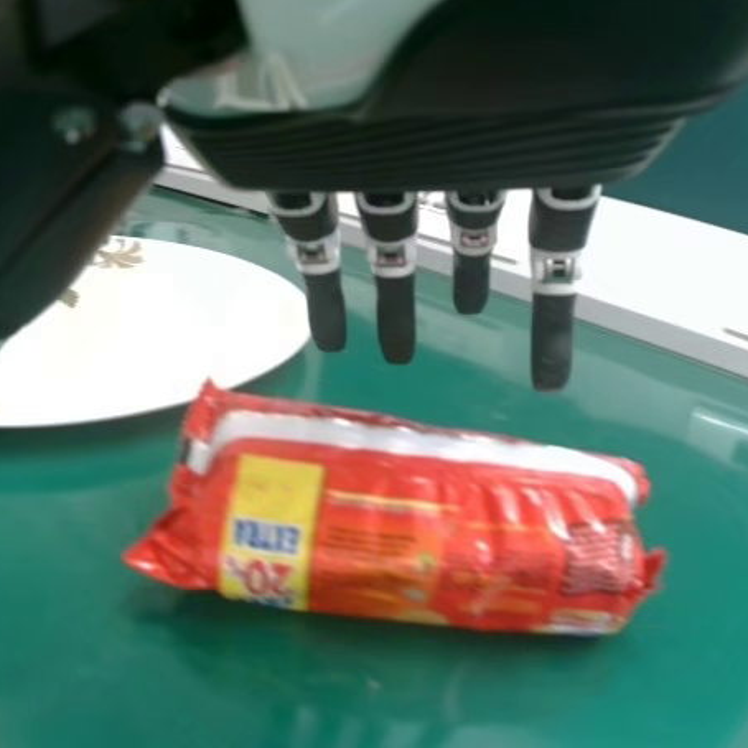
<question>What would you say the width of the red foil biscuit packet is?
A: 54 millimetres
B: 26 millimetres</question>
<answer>A</answer>
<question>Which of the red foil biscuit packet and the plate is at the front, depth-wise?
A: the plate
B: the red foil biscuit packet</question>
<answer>B</answer>
